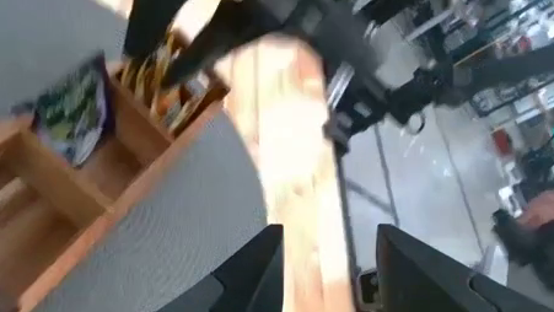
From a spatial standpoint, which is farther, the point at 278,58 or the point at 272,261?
the point at 278,58

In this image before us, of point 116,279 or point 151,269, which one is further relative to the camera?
point 151,269

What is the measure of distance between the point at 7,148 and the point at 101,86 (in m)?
0.065

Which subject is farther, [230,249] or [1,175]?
[230,249]

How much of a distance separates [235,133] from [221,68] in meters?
0.091

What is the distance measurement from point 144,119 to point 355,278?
31.2cm

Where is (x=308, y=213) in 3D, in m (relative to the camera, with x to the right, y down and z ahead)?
(0.039, 0.069, 0.474)

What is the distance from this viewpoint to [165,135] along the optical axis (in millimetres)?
301

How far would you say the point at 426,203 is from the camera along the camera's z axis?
10.144ft

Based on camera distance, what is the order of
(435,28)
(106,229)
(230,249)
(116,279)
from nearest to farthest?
(106,229)
(116,279)
(230,249)
(435,28)

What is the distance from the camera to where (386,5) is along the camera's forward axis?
2.089ft

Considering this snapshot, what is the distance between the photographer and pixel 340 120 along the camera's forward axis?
82.7cm

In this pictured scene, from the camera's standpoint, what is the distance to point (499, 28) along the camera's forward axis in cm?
466.6

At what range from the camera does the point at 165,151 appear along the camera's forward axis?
11.48 inches

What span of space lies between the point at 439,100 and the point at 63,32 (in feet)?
2.227

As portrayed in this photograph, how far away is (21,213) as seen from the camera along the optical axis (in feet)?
0.795

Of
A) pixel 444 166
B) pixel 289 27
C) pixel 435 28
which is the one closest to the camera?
pixel 289 27

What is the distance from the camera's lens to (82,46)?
344 millimetres

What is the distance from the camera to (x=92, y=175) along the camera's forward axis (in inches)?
11.36

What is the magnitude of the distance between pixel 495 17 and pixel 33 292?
5516mm

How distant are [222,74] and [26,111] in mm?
269

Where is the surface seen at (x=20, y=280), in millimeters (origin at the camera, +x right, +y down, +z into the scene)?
(-143, 70, 224)

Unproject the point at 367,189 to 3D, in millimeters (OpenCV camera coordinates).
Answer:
(568, 212, 2450)
